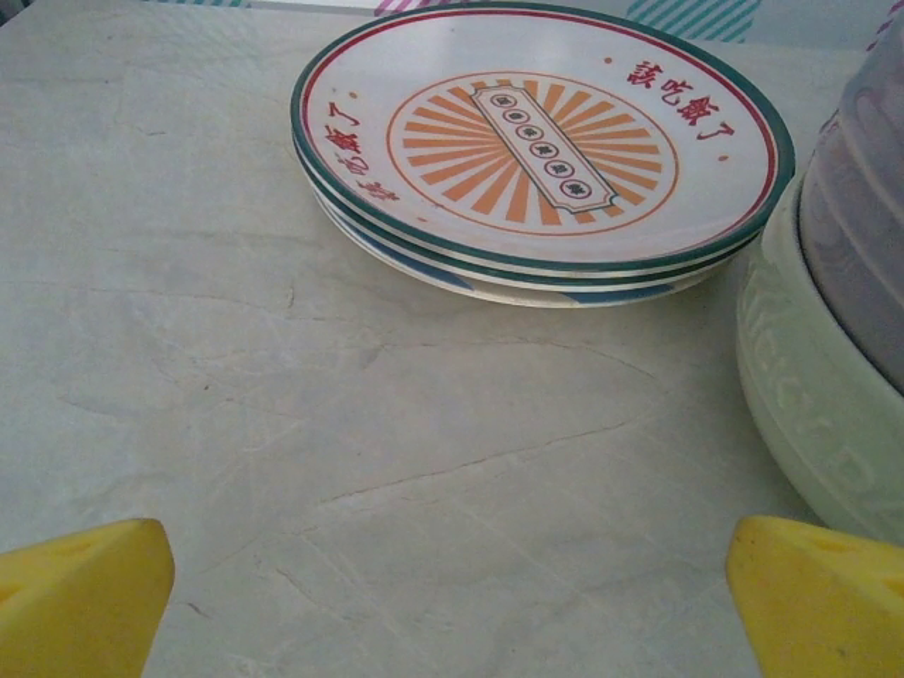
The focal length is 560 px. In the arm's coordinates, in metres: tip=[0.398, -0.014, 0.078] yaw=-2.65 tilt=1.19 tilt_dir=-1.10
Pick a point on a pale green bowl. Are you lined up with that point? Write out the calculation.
Pale green bowl: at (827, 413)
Going straight down, the gripper lands at: (432, 640)
Offset right in the picture ≈ 0.087 m
Offset up in the picture ≈ 0.035 m
Picture right, in the arm's axes = (cos(yaw), sin(yaw)) = (cos(-2.65), sin(-2.65)) = (-0.882, -0.472)
Picture up, in the arm's axes = (-sin(yaw), cos(yaw)) = (0.472, -0.882)
Move = offset right · picture right + offset up · picture up = 0.087 · (-0.882, -0.472) + 0.035 · (0.472, -0.882) = (-0.060, -0.072) m
New position = tip + move = (0.398, -0.014) + (-0.060, -0.072) = (0.338, -0.086) m
Distance to move = √((-0.060)² + (-0.072)²) = 0.094 m
Lined up (within 0.02 m)? 0.094 ≥ 0.02, so no
